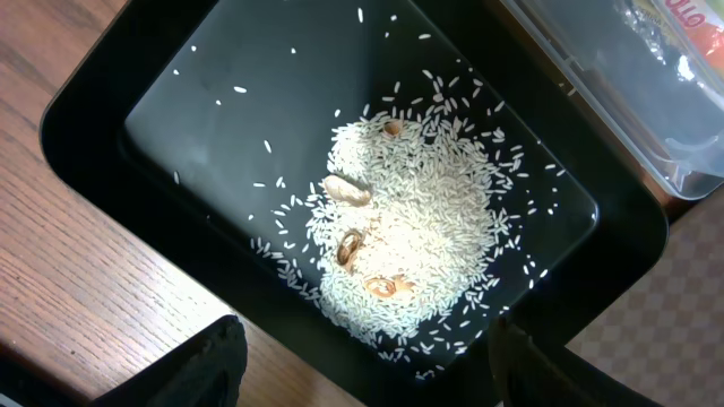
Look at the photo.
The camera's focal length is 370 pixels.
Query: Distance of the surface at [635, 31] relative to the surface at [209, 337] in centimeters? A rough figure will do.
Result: About 24 cm, straight-line.
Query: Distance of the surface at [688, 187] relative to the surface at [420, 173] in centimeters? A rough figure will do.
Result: About 17 cm, straight-line.
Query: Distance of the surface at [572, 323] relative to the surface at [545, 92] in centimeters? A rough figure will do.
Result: About 13 cm, straight-line.
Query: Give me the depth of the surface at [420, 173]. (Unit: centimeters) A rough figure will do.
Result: Its depth is about 21 cm.
